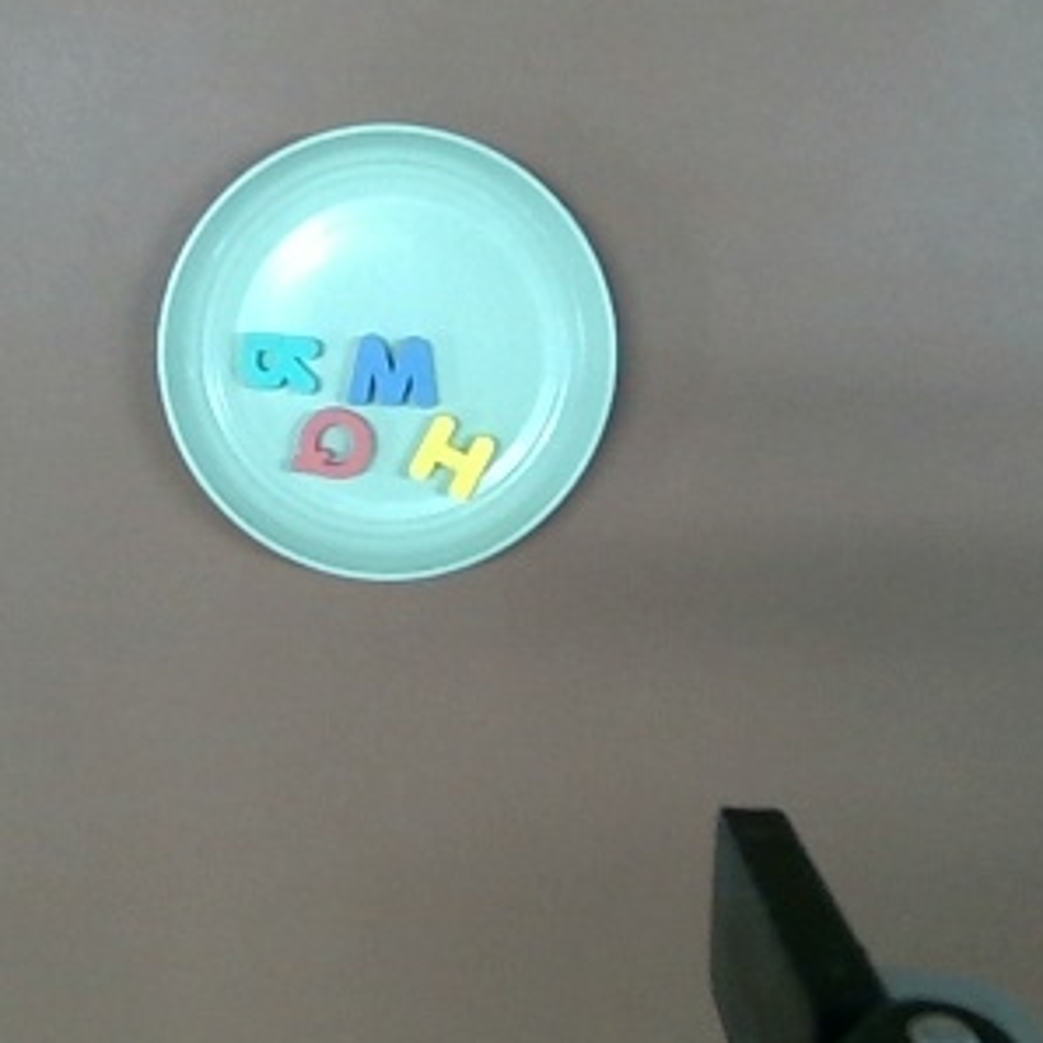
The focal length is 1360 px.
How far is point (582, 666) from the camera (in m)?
0.631
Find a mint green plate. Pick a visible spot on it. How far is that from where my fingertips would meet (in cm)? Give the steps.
Where the fingertips would meet: at (317, 874), depth ~ 16.4 cm
Mint green plate: at (386, 278), depth ~ 60.9 cm
Ahead = object depth - fingertip depth = 60.9 - 16.4 = 44.5 cm
Right of the fingertips ~ 0.3 cm
Down from the fingertips ~ -9.9 cm
Total distance = sqrt(ahead**2 + right**2 + down**2) = sqrt(44.5**2 + 0.3**2 + (-9.9)**2) = 45.6 cm
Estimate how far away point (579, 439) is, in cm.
59.9
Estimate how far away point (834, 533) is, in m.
0.626
